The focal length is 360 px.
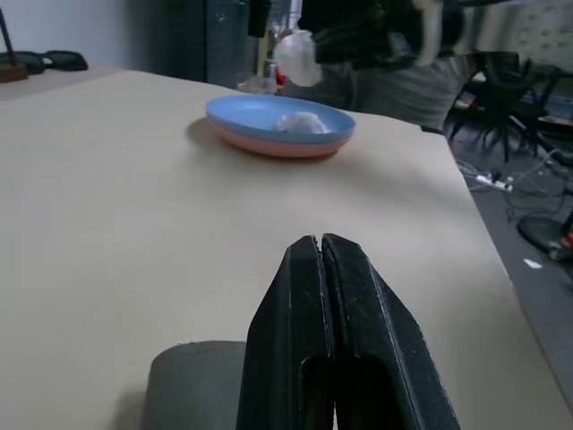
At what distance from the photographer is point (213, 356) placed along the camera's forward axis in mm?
151

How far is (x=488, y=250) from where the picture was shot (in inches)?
12.11

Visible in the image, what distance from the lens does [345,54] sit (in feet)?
1.063

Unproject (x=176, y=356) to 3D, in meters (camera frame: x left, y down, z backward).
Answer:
(0.048, 0.060, -0.151)

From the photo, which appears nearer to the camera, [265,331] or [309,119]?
[265,331]

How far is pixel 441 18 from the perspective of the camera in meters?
0.317

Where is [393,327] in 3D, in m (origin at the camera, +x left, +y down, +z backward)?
(-0.019, 0.020, -0.065)

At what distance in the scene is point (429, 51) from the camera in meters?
0.320

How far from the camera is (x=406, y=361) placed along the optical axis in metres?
0.059

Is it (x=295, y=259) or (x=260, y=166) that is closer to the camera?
(x=295, y=259)

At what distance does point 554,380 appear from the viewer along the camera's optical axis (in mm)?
200

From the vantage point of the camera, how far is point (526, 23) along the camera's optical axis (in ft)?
1.041

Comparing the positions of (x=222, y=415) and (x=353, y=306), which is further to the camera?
(x=222, y=415)

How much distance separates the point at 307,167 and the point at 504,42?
22.2cm

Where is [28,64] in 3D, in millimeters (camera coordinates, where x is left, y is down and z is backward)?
(439, -257, -585)

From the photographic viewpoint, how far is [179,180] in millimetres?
331

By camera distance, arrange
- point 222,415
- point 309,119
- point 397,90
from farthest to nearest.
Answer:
point 397,90
point 309,119
point 222,415

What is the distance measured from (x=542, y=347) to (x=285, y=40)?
315 mm

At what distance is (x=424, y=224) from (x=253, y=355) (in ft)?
0.977

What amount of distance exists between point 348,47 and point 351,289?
0.999 ft

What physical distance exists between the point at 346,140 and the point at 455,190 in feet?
0.454

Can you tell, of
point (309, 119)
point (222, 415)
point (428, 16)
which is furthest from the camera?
point (309, 119)

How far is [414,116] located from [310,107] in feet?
1.335
